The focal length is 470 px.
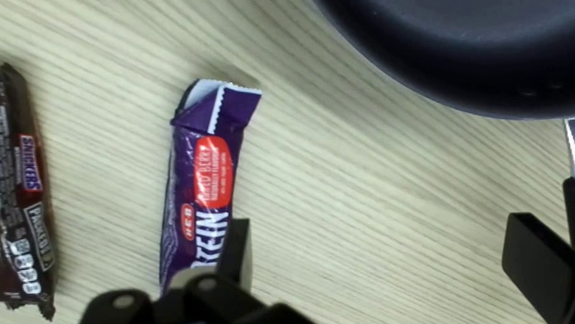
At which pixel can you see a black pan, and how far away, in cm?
(453,77), 23.8 cm

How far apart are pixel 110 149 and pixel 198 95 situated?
62mm

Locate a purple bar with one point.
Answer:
(201,167)

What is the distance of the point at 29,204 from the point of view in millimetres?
241

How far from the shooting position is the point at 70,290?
0.280m

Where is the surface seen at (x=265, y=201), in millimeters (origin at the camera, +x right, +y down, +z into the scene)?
(-13, 24, 280)

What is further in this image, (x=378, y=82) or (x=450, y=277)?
(x=450, y=277)

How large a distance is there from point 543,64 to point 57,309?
31.2cm

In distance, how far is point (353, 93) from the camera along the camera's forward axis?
267 mm

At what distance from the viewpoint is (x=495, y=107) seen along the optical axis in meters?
0.218

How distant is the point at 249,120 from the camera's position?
25.8cm

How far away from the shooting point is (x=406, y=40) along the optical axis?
250 millimetres

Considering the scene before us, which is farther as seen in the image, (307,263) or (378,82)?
(307,263)

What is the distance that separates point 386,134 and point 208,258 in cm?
12.4

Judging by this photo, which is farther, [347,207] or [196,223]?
[347,207]

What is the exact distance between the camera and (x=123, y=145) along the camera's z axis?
0.846ft

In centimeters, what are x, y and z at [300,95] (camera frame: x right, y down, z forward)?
(0.7, -3.7, 26.4)

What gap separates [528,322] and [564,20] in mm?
212

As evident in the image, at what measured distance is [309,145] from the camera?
27.4 centimetres
